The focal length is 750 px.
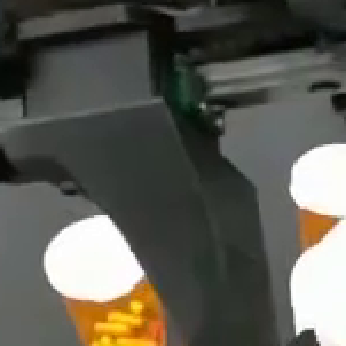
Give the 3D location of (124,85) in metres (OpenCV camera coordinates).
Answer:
(-0.007, -0.014, 0.124)

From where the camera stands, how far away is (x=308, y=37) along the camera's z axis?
0.442 ft

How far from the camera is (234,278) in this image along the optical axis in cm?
12.5

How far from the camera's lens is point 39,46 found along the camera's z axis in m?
0.13

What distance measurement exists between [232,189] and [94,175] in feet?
0.09

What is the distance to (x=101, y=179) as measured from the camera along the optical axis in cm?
12.6

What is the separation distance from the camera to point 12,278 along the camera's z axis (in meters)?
0.43

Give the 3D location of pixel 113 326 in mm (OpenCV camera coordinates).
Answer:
(-25, 69, 342)

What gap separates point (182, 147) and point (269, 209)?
12.50 inches

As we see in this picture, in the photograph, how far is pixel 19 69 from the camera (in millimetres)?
134

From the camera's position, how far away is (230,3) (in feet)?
0.44

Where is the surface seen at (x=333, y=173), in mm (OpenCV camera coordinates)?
(78, 0, 353)

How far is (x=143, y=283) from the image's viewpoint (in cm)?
33.2

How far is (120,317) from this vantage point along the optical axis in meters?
0.34

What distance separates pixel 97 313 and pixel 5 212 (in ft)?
0.52
